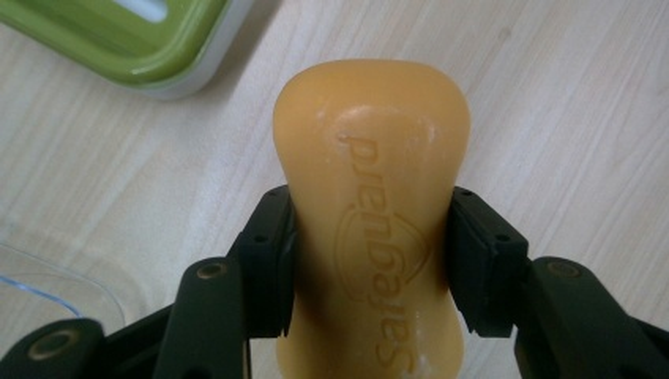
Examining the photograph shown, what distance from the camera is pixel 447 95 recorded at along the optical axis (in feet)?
0.261

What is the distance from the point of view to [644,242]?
0.560ft

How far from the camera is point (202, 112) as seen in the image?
14.4cm

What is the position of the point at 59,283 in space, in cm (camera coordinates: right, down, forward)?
(-11.5, 3.9, 14.2)

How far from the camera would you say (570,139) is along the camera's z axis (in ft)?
0.532

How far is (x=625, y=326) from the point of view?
5.4cm

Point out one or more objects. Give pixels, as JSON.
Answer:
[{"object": "green soap dish", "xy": [119, 40]}, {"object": "clear plastic lid", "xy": [48, 277]}]

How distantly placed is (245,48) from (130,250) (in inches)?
3.88

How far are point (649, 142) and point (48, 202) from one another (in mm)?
275

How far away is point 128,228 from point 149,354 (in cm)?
9.9

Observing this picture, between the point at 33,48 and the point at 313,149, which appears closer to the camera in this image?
the point at 313,149

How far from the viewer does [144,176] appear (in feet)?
0.470

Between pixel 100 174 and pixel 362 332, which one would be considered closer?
pixel 362 332

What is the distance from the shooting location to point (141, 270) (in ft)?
0.479

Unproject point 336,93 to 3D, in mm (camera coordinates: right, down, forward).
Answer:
(0, -22, 77)

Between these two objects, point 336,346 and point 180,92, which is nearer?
point 336,346

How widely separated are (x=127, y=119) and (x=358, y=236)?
0.118 meters

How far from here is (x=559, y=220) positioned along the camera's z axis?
0.165 m
